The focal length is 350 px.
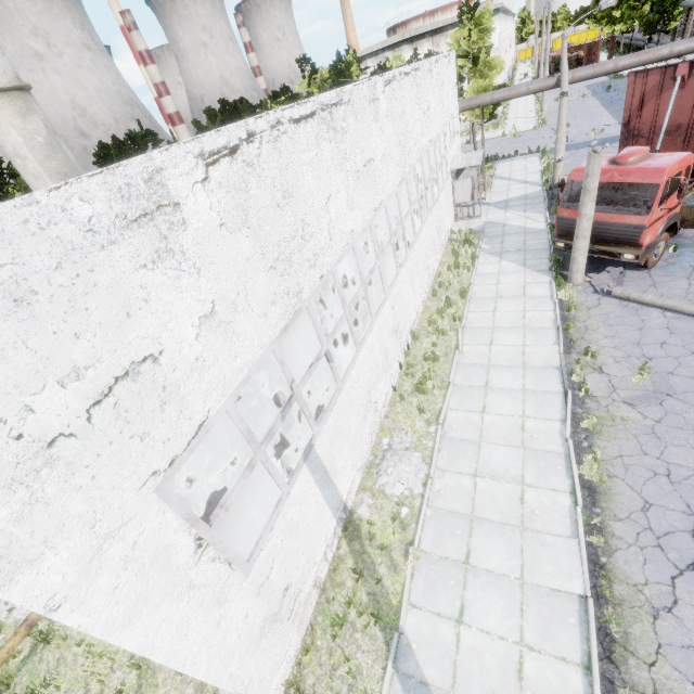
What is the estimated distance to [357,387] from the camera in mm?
8773

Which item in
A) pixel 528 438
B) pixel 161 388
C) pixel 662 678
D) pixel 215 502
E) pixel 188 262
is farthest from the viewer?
pixel 215 502

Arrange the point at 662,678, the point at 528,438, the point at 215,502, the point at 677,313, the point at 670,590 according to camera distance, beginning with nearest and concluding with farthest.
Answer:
the point at 662,678, the point at 670,590, the point at 528,438, the point at 215,502, the point at 677,313

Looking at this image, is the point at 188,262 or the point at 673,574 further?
the point at 673,574

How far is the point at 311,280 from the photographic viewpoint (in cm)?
670

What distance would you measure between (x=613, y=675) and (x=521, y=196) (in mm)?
22309

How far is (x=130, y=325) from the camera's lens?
11.8 feet

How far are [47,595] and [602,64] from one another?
28.1m

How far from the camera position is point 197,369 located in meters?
4.36

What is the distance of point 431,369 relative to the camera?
11.4m

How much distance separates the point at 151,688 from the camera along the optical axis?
6.81 m

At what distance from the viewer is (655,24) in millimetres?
40906

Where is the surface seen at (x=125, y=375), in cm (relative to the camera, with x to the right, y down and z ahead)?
(-227, 29, 355)

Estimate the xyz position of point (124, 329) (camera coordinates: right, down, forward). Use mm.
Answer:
(-2263, -182, 3523)

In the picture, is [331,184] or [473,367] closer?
[331,184]

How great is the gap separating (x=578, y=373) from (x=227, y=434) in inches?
431

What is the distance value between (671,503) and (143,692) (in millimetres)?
11070

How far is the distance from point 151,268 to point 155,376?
1187mm

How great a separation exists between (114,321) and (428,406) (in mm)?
8732

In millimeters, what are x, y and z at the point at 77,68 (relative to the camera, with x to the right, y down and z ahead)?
(-59310, -61219, 76375)

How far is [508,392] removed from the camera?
1009 centimetres

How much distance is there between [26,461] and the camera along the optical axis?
2848mm

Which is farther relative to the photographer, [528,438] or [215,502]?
[215,502]
